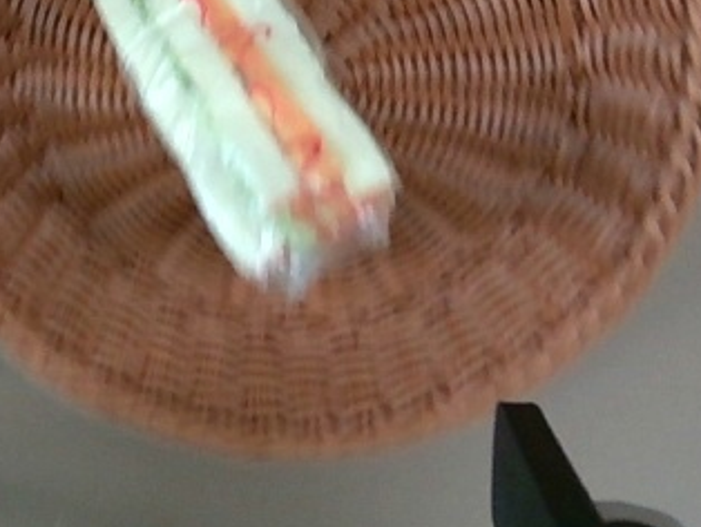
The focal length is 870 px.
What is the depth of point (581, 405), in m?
0.395
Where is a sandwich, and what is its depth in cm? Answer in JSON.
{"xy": [235, 99], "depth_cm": 24.5}
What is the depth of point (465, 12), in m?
0.326
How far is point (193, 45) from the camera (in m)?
0.260
